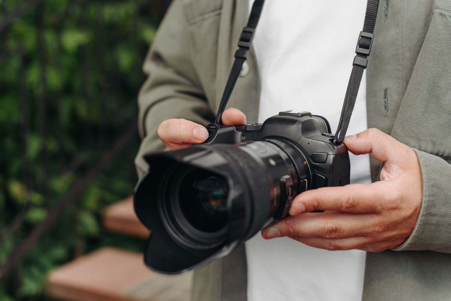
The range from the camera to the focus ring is 54cm.
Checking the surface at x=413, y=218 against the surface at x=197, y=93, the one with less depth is the surface at x=413, y=218.
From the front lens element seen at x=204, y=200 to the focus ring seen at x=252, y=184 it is 7cm.
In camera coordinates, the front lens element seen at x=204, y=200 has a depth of 59cm.
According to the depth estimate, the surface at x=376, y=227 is 59cm from the camera.
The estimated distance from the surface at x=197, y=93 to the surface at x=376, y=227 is 33cm.
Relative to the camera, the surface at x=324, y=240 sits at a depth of 60cm.
